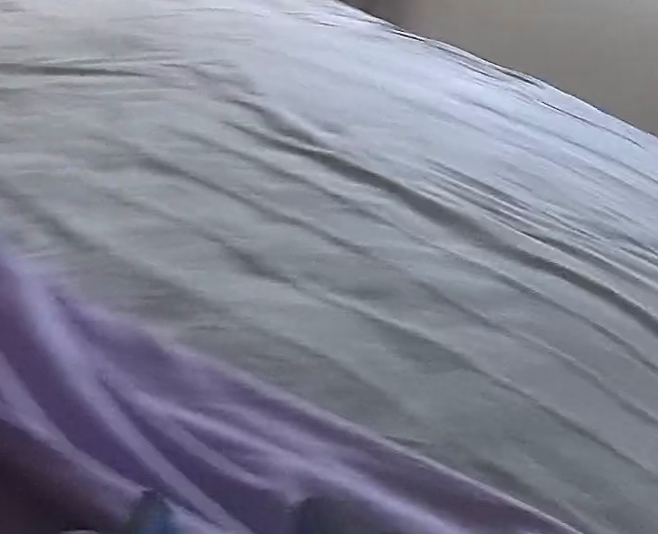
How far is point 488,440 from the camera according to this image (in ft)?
0.831

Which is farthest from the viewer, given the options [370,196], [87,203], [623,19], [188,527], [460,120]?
[623,19]

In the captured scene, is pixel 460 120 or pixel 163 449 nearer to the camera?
pixel 163 449

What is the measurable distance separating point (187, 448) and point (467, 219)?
1.076ft

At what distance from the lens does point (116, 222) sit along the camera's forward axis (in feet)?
1.081

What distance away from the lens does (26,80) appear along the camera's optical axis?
20.19 inches

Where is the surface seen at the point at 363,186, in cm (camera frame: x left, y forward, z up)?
(-2.4, 46.9, 5.6)

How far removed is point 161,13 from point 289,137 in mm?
559

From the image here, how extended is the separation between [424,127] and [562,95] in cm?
76.4

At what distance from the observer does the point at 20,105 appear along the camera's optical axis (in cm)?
45.5

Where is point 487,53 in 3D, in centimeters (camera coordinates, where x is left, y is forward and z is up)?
(-59.8, 238.2, 79.4)

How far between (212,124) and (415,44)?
3.098 feet

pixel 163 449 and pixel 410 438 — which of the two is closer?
pixel 163 449

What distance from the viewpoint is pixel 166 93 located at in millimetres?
553

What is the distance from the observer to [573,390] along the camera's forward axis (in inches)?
12.12

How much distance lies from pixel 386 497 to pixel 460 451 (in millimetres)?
67

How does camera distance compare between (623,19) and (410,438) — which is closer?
(410,438)

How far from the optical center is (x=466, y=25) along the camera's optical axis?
7.846ft

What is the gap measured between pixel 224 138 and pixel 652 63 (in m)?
2.128

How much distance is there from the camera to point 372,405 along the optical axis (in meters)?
0.252

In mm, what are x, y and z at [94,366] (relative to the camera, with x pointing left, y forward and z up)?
(69, 190, -29)

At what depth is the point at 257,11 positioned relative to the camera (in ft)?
3.907

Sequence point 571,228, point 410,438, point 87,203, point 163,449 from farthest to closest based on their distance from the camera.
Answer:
point 571,228 > point 87,203 > point 410,438 > point 163,449
